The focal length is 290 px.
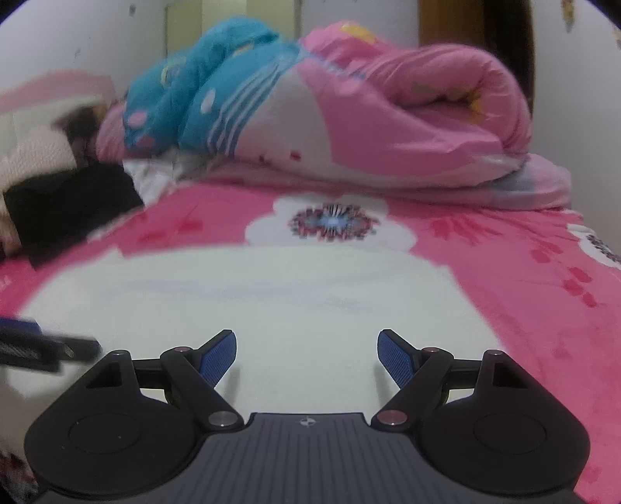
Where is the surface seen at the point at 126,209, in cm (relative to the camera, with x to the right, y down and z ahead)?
(-36.5, -11.4, 49.1)

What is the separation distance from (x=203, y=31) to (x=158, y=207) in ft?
6.454

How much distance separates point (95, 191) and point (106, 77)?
1.351 m

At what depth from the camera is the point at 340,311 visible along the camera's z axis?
209 millimetres

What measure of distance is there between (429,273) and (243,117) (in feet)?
1.377

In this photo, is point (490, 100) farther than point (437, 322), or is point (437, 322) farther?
point (490, 100)

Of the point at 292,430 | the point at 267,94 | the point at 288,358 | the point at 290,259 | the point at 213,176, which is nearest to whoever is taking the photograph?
the point at 292,430

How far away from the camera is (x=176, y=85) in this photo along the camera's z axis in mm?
562

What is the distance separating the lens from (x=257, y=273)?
26.0cm

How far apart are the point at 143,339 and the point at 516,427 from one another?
21.6 cm

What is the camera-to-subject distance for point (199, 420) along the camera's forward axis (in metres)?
0.055

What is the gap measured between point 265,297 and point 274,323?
3.3 cm

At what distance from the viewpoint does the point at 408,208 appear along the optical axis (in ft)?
1.546

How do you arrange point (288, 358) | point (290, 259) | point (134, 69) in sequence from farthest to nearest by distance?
point (134, 69) → point (290, 259) → point (288, 358)

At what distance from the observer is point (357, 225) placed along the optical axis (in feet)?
1.377

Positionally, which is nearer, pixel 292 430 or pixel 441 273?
pixel 292 430

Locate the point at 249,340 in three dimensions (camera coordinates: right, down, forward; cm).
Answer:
(-3.9, 4.9, 18.6)

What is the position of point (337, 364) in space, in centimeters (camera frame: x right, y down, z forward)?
(1.7, 5.9, 16.8)

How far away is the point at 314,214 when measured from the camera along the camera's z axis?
0.459 metres

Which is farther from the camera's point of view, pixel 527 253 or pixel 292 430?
pixel 527 253

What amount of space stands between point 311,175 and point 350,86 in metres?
0.183

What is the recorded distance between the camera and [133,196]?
50.9 centimetres

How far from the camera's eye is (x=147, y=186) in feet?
1.797
